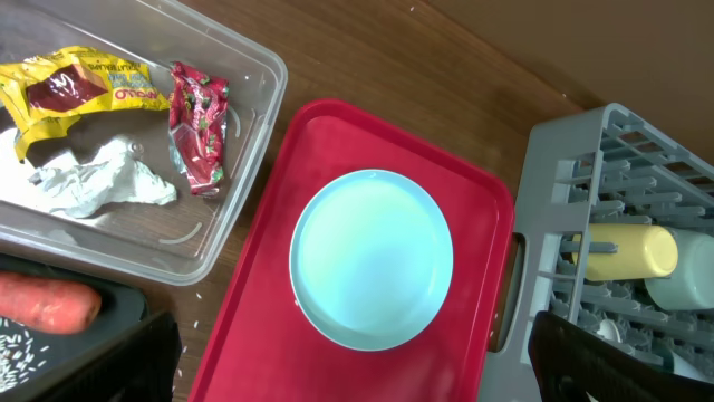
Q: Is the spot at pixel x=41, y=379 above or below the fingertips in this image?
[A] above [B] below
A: B
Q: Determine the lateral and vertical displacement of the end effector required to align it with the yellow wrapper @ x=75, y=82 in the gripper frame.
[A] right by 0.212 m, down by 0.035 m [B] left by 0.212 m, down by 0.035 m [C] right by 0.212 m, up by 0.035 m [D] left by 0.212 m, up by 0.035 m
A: D
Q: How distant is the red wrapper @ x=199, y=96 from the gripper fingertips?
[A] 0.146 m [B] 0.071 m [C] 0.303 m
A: C
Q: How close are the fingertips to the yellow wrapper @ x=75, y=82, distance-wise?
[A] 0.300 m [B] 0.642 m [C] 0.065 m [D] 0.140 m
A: A
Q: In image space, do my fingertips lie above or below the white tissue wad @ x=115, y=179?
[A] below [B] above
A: A
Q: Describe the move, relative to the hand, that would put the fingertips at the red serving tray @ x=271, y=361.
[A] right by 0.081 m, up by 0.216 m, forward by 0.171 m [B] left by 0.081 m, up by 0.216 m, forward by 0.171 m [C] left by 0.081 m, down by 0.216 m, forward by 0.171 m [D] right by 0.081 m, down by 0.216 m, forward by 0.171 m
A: C
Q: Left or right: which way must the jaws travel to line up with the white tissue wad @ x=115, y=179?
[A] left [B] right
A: A
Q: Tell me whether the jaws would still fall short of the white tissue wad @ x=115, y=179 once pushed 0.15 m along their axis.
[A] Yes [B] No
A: A
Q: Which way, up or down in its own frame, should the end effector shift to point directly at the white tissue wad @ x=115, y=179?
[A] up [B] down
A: B
